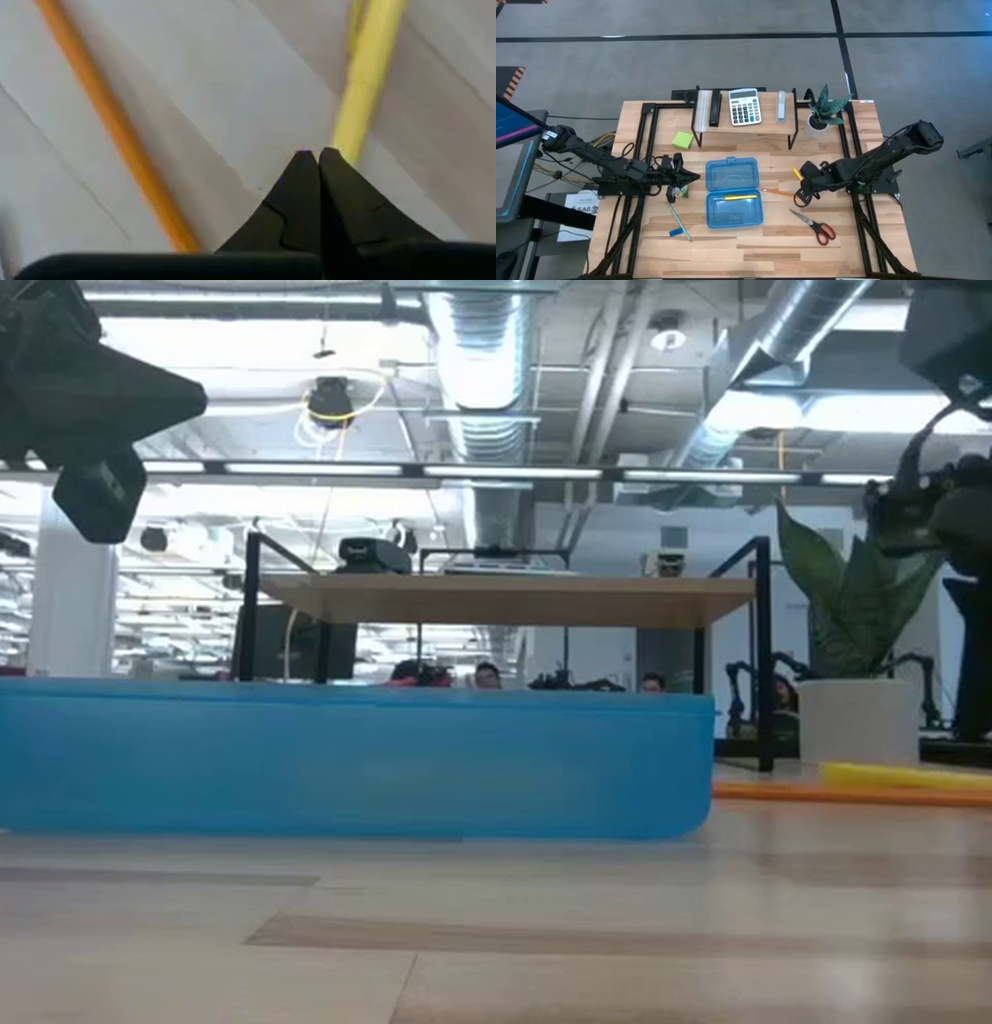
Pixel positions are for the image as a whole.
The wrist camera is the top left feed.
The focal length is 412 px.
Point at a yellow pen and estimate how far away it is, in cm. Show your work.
Position in the image: (377, 21)
Opposite edges: (348, 20), (395, 34)
Size in the image = √((395 - 348)² + (34 - 20)²) = 49 px
Physical size ≈ 1.6 cm
Distance from the camera = focal length · physical size / size in the image = 412 · 1.6 / 49 = 13.5 cm
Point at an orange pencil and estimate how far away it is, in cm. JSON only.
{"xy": [83, 60], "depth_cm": 14.6}
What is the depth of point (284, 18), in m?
0.140
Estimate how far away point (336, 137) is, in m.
0.136
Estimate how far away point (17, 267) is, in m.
0.148
